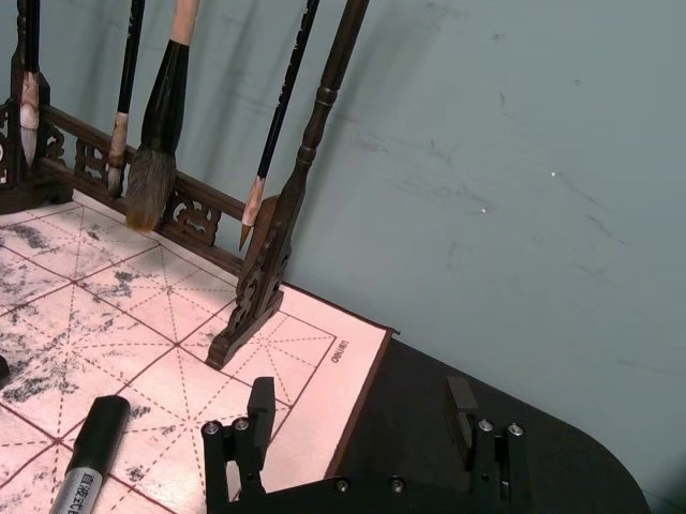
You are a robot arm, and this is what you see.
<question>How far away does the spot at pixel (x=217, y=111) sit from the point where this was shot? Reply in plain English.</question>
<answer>The depth of the spot at pixel (x=217, y=111) is 41.6 cm.</answer>
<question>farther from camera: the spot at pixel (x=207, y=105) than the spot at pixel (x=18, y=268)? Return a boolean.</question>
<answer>true</answer>
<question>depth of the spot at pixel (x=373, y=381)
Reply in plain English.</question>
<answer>Seen from the camera, the spot at pixel (x=373, y=381) lies at a depth of 35.5 cm.</answer>
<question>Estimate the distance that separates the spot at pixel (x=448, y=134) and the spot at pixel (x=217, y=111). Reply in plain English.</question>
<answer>The vector from the spot at pixel (x=448, y=134) to the spot at pixel (x=217, y=111) has a length of 22.5 cm.</answer>
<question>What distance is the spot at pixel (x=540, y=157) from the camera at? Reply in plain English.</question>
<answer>The distance from the camera to the spot at pixel (x=540, y=157) is 35.2 cm.</answer>
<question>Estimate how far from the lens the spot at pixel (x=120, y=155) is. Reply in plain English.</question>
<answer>From the lens, the spot at pixel (x=120, y=155) is about 32.7 cm away.</answer>
